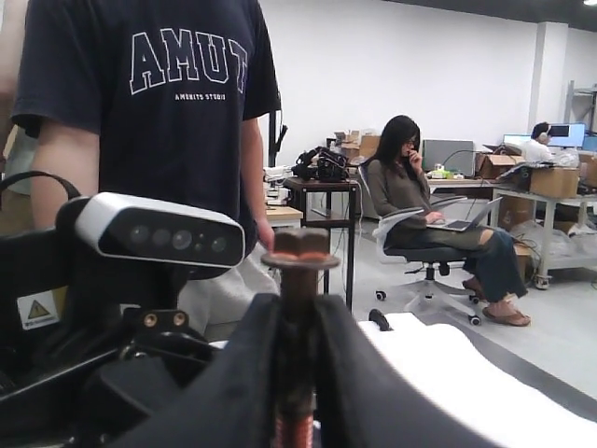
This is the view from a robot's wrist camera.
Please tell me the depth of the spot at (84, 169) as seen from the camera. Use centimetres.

roughly 60.8 centimetres

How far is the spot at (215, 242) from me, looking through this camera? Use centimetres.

roughly 22.6 centimetres

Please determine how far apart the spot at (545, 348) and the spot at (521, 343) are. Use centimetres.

roughly 10.8 centimetres

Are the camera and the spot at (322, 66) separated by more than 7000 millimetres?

no

